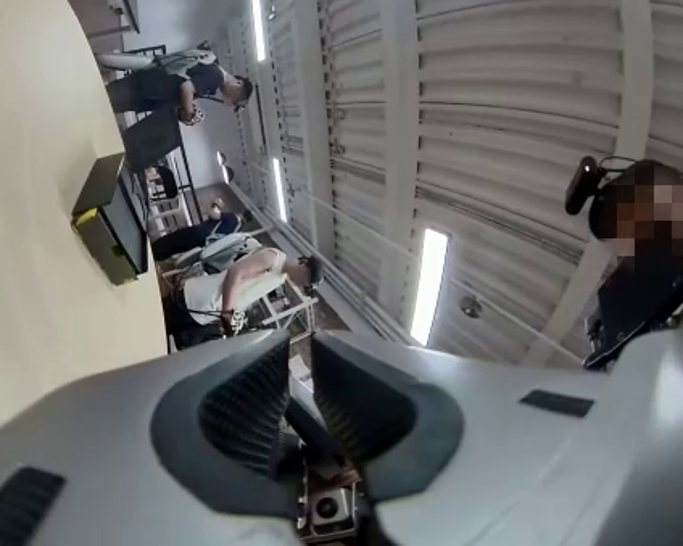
- the container at pixel (110,219) range from camera: 33 cm
- point (329,92) z-depth: 263 cm
- distance camera to point (303,245): 409 cm
- deeper of point (331,303) and point (376,118): point (331,303)
